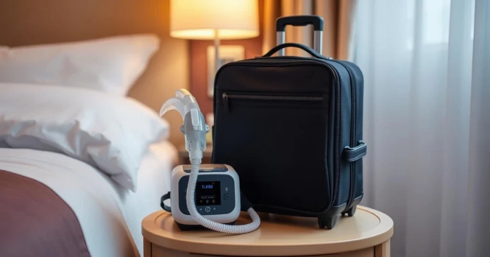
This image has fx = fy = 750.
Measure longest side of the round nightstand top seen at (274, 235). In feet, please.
1.8 feet.
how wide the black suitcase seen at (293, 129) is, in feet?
Probably around 1.2 feet.
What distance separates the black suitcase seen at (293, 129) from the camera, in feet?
I'd say 5.6 feet.
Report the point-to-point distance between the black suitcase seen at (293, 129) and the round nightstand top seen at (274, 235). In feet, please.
I'd say 0.8 feet.
